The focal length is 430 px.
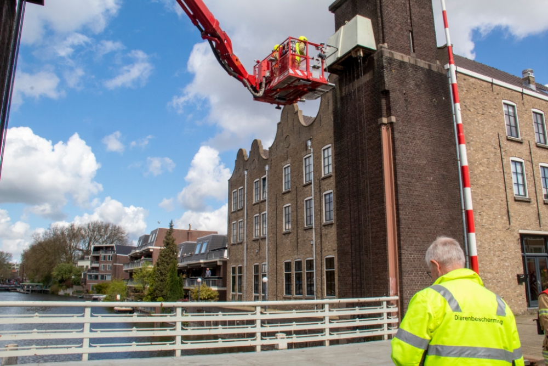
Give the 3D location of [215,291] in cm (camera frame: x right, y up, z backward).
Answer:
(-448, -824, -3288)

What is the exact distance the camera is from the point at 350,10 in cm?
1755

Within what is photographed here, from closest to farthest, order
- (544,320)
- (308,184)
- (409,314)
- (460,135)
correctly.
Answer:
(409,314), (544,320), (460,135), (308,184)

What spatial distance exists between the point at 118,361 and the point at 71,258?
3139 inches

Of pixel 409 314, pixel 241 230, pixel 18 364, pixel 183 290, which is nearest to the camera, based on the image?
pixel 409 314

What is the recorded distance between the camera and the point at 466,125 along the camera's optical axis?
55.9 ft

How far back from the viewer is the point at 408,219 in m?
14.5

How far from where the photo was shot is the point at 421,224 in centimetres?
1477

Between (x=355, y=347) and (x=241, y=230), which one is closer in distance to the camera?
(x=355, y=347)

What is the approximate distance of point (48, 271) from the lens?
3031 inches

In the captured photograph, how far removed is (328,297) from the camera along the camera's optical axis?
62.3 ft

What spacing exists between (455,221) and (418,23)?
7.79 metres

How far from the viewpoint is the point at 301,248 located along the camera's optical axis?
21750 mm

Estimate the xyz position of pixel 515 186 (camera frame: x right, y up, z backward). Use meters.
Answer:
(10.02, -0.14, -17.97)

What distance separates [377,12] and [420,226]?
8051 millimetres

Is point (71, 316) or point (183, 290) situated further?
point (183, 290)

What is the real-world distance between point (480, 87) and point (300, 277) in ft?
38.9

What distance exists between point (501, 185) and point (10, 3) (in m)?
17.3

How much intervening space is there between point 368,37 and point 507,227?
920cm

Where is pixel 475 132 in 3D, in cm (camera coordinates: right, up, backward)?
(804, 201, -1723)

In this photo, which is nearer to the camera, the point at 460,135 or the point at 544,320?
the point at 544,320

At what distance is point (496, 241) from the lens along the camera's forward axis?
54.4 feet

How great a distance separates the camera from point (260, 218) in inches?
1062
